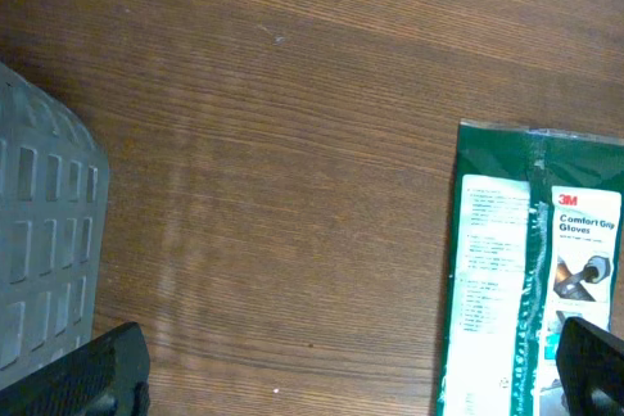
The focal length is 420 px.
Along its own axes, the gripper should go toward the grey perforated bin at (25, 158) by 16 centimeters left and 0 centimeters up.
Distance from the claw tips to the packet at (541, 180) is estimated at 28 centimeters.
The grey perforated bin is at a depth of 20 centimeters.
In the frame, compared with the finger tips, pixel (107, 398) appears lower.
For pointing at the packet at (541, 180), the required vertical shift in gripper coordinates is down.
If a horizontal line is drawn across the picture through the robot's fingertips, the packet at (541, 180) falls above it.
